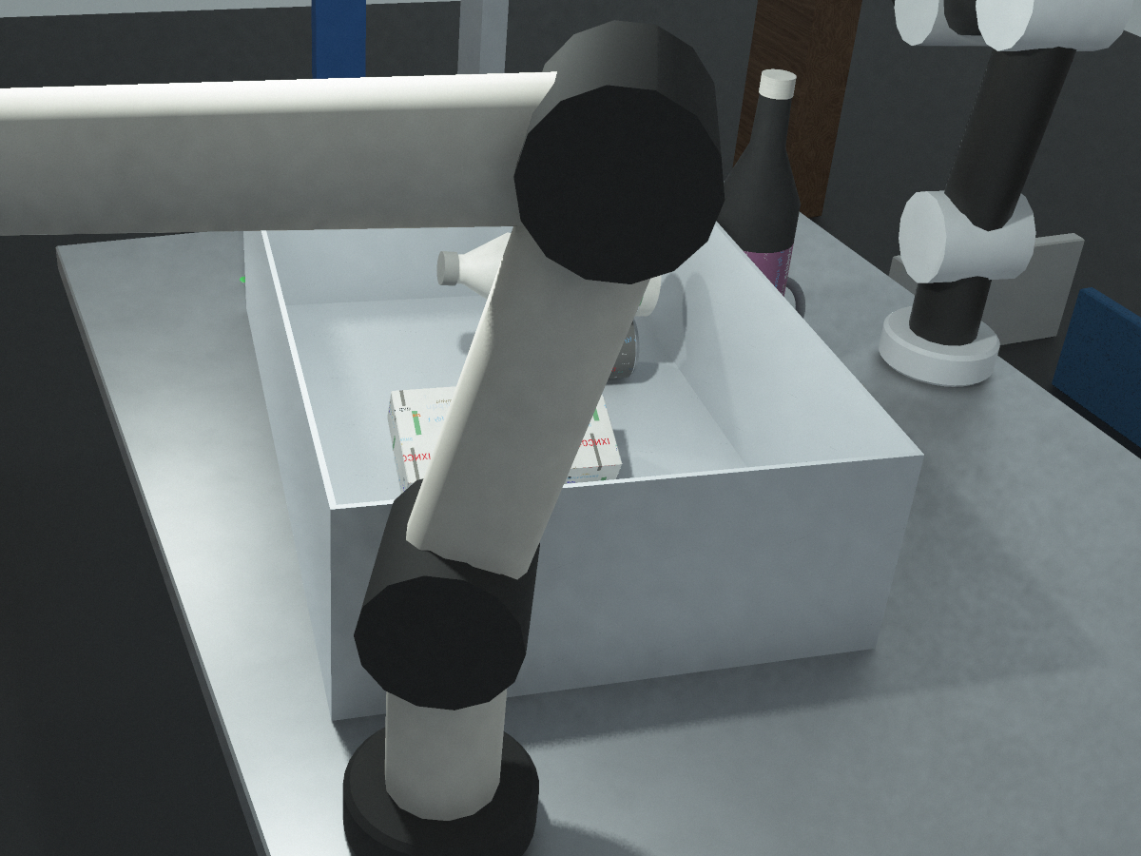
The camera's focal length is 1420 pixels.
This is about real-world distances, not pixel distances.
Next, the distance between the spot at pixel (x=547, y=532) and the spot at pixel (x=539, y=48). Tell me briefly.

roughly 472.1cm

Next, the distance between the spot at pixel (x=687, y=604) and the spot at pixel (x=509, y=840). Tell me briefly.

roughly 22.2cm

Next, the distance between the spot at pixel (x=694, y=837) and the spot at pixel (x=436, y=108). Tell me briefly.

roughly 48.8cm

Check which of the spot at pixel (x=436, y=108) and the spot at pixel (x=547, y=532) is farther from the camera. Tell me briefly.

The spot at pixel (x=547, y=532) is the more distant one.

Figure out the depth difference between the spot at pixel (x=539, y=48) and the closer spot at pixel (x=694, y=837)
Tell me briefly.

About 450.2cm further away.

